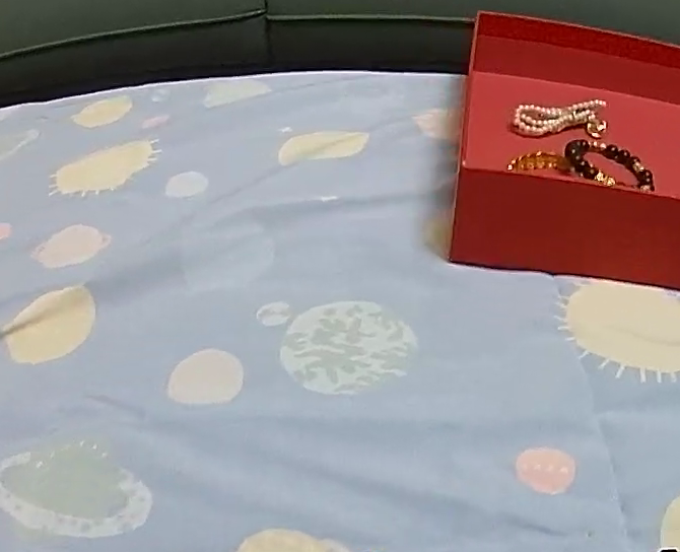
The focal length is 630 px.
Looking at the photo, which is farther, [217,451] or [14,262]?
[14,262]

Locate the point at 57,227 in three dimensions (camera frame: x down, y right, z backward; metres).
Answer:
(-0.033, -0.156, -0.320)

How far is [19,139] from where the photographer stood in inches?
16.56

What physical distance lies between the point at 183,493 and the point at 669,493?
0.526ft

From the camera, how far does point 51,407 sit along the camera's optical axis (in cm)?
22.5

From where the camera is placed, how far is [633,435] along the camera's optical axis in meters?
0.195

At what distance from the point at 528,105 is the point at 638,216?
0.190 meters

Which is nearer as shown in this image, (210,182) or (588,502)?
(588,502)

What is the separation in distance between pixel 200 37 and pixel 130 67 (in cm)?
13.0

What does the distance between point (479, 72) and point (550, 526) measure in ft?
1.167

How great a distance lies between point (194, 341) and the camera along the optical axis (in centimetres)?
24.5

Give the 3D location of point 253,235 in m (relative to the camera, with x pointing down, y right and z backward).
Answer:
(-0.020, -0.041, -0.296)

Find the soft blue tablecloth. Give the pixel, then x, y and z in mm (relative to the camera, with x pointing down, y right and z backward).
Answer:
(113, 343), at (23, -95, -248)

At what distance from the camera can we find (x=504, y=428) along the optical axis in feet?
0.663

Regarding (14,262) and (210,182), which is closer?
(14,262)

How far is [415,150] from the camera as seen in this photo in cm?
35.1

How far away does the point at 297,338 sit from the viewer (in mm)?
242

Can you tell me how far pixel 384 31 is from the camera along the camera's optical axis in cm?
88.5
